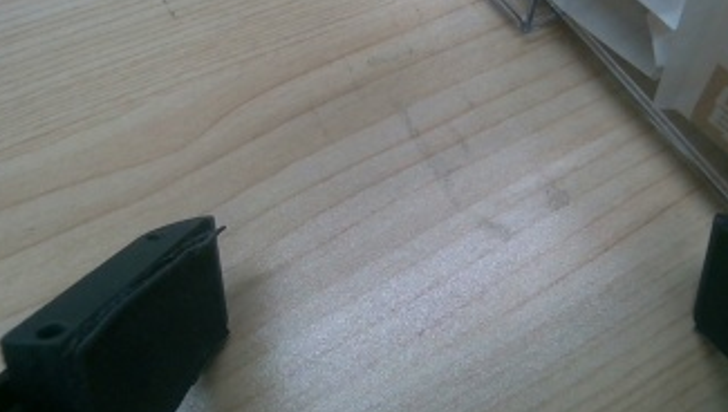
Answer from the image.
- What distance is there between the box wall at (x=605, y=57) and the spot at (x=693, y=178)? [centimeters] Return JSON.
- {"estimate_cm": 3.8}
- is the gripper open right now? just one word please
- yes
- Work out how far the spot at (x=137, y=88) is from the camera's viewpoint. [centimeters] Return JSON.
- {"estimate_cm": 13.2}
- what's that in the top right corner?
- it's part of a clear container holding some white, papery-looking items.
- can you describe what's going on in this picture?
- the camera is looking down at a light wooden surface with some faint dark marks on it. two black gripper fingers show at the lower left and right edges, with nothing between them. in the top right corner there's part of a clear container with white papery things in it.
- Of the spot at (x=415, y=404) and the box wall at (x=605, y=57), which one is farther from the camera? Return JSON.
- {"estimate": "box wall at (x=605, y=57)"}
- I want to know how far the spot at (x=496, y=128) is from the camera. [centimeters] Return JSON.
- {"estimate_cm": 12.0}
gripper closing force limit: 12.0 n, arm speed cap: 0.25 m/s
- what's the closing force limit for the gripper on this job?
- the gripper's closing force limit is 12.0 n.
